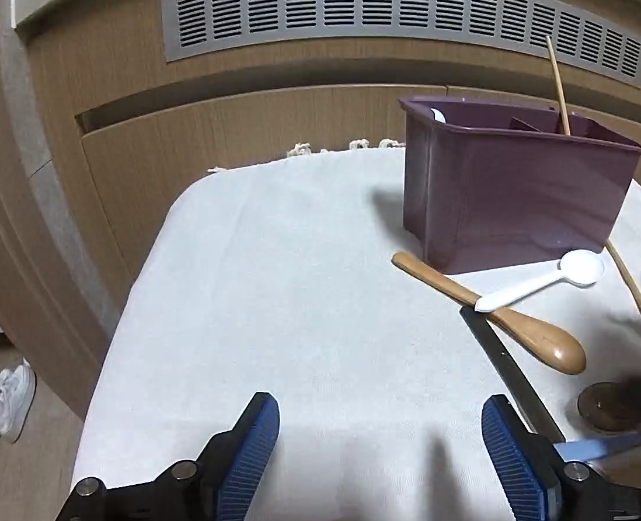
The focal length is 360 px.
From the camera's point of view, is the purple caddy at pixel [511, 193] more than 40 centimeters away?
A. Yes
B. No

B.

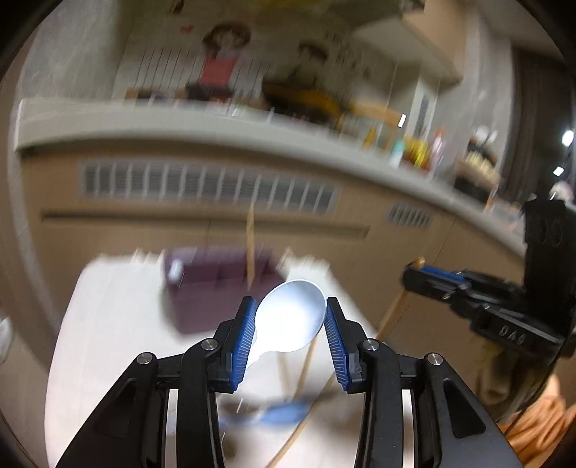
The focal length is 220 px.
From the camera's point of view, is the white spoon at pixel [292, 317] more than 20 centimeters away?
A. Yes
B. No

B.

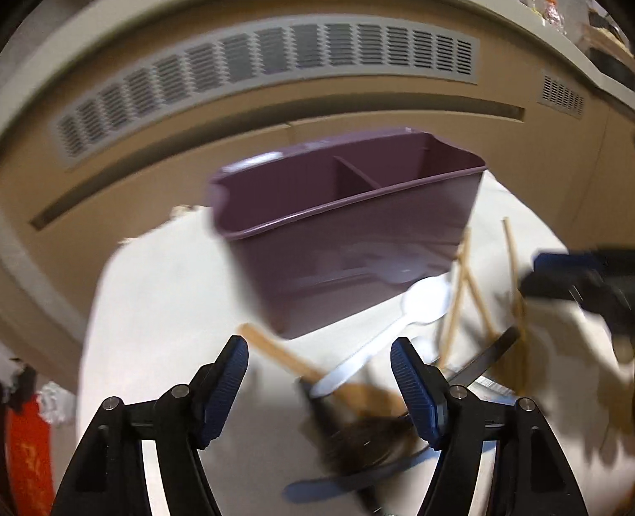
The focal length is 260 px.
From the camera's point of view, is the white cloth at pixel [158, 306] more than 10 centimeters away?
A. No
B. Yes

B.

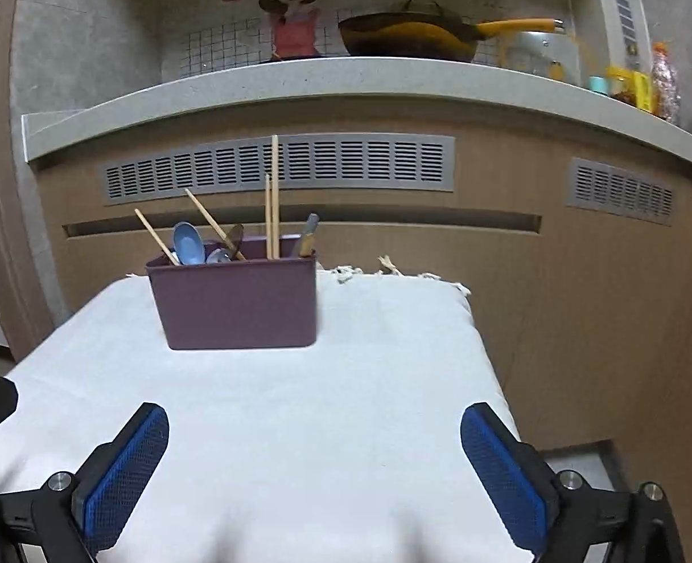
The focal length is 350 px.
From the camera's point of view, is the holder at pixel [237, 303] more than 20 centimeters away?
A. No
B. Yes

B.

